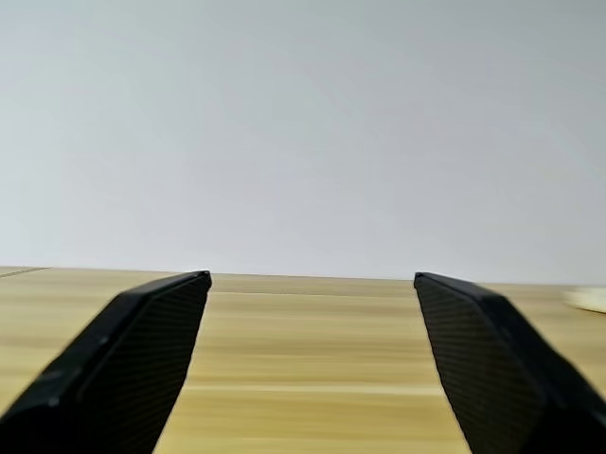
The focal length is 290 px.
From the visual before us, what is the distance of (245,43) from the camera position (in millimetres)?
500

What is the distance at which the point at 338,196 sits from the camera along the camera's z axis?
55.3cm

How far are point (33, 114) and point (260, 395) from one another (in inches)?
25.08

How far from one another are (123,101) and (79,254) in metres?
0.304

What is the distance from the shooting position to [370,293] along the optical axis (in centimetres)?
51.4

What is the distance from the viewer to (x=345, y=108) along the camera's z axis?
1.717 ft

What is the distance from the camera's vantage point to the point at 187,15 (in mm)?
493

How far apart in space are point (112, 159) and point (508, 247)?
0.782 m

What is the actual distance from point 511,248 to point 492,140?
0.216 metres

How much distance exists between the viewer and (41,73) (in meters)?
0.499

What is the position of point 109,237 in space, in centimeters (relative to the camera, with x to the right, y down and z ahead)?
(-38.3, -1.5, 55.6)

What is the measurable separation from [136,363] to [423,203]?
1.883ft

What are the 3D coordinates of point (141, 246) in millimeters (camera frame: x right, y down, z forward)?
(-324, 1, 562)

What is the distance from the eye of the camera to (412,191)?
0.555 metres

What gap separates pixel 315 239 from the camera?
0.570 m

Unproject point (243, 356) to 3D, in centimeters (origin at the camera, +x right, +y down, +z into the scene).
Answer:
(-7.2, 12.6, 32.7)

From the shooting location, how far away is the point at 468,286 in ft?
0.249

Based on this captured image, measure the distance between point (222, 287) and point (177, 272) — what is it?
0.388 feet
